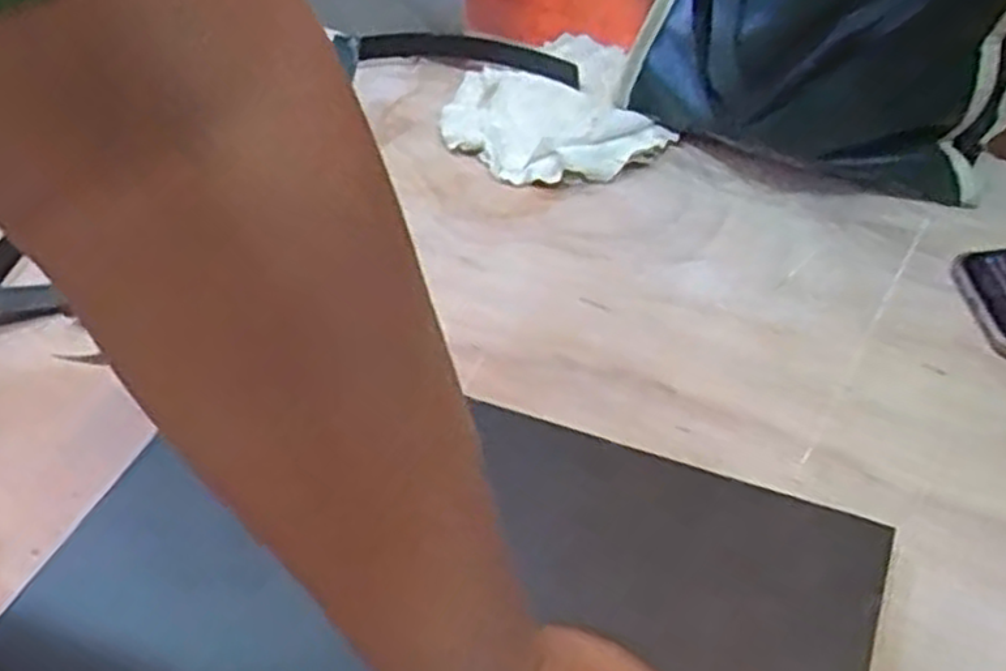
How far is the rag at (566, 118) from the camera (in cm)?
72.9
